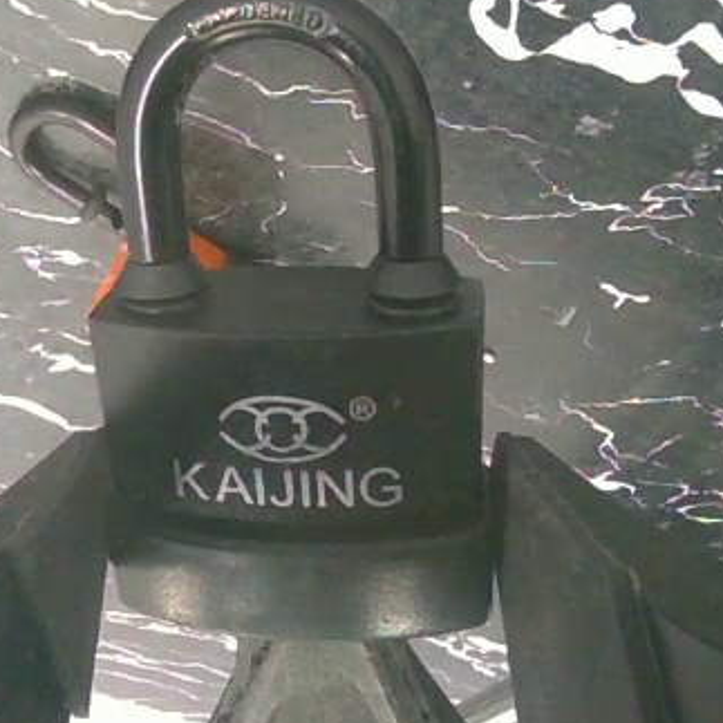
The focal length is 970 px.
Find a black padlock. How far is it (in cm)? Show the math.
Pixel: (287, 374)
Edges: (92, 315), (481, 301)
Apparent span = √((481 − 92)² + (315 − 301)²) = 389 px
Real span ≈ 5.3 cm
Distance = focal length × real span / apparent span = 970 × 5.3 / 389 = 13.2 cm
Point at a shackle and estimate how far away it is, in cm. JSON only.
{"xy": [274, 5], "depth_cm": 11.0}
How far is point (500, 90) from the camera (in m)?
0.229
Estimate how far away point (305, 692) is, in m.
0.149
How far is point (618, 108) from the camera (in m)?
0.230
